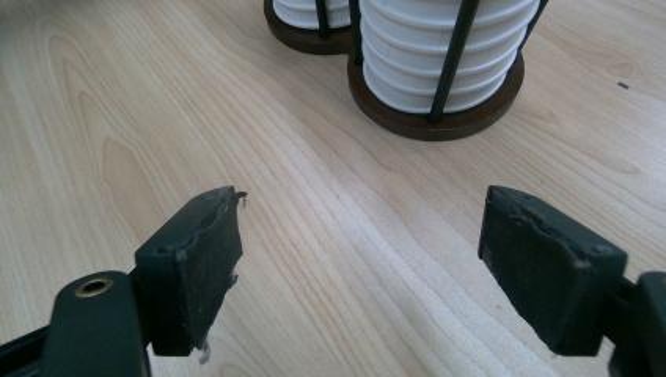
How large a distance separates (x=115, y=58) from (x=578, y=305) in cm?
33.1

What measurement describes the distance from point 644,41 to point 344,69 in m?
0.192

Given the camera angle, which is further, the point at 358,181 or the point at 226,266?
the point at 358,181

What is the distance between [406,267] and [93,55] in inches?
11.69

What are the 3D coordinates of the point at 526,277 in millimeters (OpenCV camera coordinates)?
(45, 21, 78)

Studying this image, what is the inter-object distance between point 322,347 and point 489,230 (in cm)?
10.2

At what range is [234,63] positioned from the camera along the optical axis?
0.254m

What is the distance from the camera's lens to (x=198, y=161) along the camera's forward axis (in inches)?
8.54

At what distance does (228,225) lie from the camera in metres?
0.087

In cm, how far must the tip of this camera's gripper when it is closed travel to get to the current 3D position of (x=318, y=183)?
8.9

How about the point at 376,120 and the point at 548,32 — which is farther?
the point at 548,32

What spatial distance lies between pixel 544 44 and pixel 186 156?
247 millimetres

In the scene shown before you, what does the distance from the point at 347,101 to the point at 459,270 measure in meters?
0.125

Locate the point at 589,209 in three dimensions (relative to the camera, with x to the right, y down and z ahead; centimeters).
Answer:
(13.1, 1.1, 17.3)

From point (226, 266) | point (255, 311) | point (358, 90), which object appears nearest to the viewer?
point (226, 266)

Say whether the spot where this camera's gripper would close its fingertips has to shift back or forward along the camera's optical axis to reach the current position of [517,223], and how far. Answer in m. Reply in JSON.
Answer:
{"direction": "back", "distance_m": 0.032}

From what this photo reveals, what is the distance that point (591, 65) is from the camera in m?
0.213

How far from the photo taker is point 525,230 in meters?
0.077

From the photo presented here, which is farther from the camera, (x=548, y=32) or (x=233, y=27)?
(x=233, y=27)

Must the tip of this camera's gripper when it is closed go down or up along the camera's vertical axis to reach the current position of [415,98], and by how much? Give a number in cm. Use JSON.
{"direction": "up", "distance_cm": 5.6}

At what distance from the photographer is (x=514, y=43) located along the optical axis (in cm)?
16.6

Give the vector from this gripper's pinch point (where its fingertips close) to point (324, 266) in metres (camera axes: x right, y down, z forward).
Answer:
(-0.013, 0.034, 0.064)

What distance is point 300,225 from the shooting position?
0.188 metres

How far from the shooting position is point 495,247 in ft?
0.297

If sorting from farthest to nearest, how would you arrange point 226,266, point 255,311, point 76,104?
point 76,104, point 255,311, point 226,266

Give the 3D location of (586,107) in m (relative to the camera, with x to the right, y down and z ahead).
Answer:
(0.150, -0.048, 0.200)

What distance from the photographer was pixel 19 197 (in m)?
0.222
